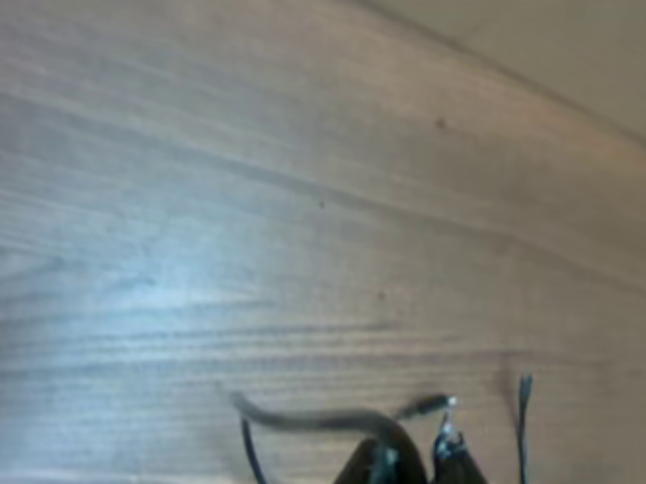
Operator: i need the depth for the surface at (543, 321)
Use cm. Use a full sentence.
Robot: Measured from the camera, the surface at (543, 321) is 57 cm away.
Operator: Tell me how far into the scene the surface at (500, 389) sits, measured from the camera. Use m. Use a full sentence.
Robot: The range from the camera to the surface at (500, 389) is 0.54 m.
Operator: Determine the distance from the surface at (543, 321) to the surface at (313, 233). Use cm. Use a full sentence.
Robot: From the surface at (543, 321) to the surface at (313, 233) it is 25 cm.
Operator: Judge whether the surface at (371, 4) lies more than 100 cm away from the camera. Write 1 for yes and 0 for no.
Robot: 0
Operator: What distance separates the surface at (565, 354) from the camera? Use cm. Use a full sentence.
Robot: The range from the camera to the surface at (565, 354) is 58 cm.
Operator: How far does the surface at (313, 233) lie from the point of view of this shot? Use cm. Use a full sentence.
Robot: Looking through the camera, the surface at (313, 233) is about 48 cm away.
